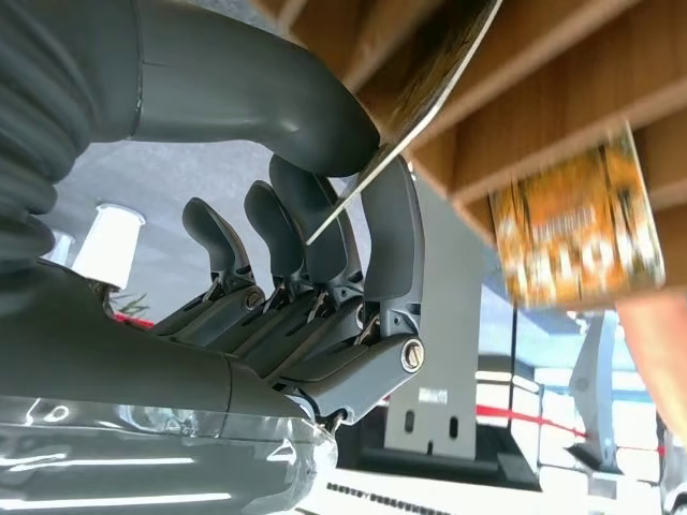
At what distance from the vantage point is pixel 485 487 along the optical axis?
1.001m

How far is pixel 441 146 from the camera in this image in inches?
6.19

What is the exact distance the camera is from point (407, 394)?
1.136 metres

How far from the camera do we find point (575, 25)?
97 mm

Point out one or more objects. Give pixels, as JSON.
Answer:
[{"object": "card", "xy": [429, 75]}]

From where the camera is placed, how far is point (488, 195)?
0.164 metres

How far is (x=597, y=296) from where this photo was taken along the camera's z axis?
0.134 meters

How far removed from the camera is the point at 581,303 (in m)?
0.139
